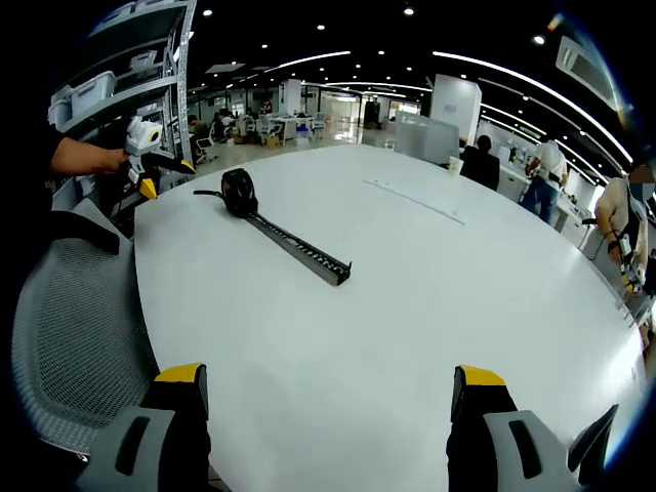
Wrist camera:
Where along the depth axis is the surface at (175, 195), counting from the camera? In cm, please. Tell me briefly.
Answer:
Close to 47.1 cm.
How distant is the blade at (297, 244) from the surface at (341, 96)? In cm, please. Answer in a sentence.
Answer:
My estimate is 662.6 cm.
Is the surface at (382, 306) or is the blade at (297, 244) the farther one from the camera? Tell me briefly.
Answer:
The blade at (297, 244), I'd say.
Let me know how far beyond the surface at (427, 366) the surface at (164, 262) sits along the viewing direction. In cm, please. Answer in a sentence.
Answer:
I'd say 8.3 cm.
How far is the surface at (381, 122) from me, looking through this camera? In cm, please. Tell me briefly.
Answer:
500.5 cm.
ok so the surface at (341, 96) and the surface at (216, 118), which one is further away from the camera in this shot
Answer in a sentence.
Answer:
I'd go with the surface at (341, 96).
